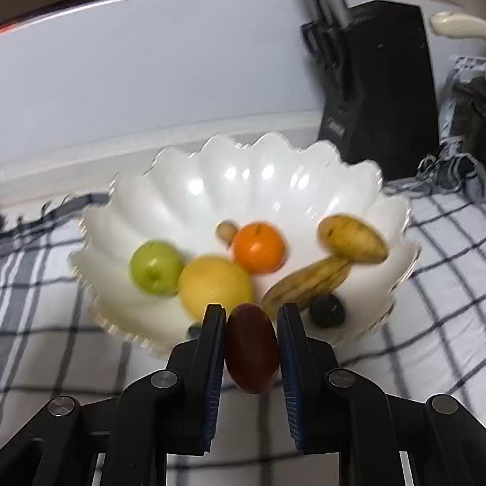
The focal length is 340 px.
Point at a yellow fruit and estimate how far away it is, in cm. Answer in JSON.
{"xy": [215, 286], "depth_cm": 23.5}
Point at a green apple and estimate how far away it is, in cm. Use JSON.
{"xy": [156, 266], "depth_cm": 26.2}
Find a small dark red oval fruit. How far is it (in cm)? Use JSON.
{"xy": [252, 350], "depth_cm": 9.9}
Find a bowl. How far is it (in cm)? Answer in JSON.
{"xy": [189, 186], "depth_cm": 37.4}
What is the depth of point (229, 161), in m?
0.383
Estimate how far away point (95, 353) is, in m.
0.249
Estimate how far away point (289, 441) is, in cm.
19.3
